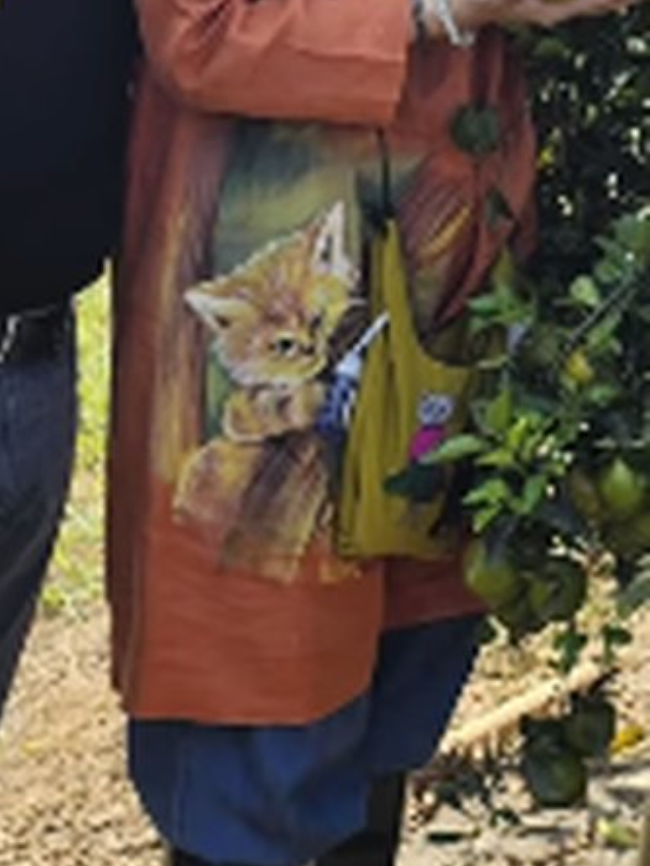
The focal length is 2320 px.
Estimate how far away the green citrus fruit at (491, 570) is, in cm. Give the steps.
Opposite edges: (491, 542), (491, 611)
Actual size: about 6.0 cm
Apparent size = 611 - 542 = 69 px
Depth = focal length * actual size / apparent size = 2320 * 6.0 / 69 = 201.7 cm
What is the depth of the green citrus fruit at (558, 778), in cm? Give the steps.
Opposite edges: (552, 742), (552, 808)
Actual size: about 6.3 cm
Apparent size = 808 - 742 = 66 px
Depth = focal length * actual size / apparent size = 2320 * 6.3 / 66 = 221.5 cm
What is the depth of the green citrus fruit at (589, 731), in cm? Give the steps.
Opposite edges: (589, 693), (589, 758)
Actual size: about 6.2 cm
Apparent size = 758 - 693 = 65 px
Depth = focal length * actual size / apparent size = 2320 * 6.2 / 65 = 221.3 cm
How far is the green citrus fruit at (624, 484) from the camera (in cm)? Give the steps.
Opposite edges: (600, 473), (643, 507)
Actual size: about 4.6 cm
Apparent size = sqrt((643 - 600)^2 + (507 - 473)^2) = 55 px
Depth = focal length * actual size / apparent size = 2320 * 4.6 / 55 = 194.0 cm
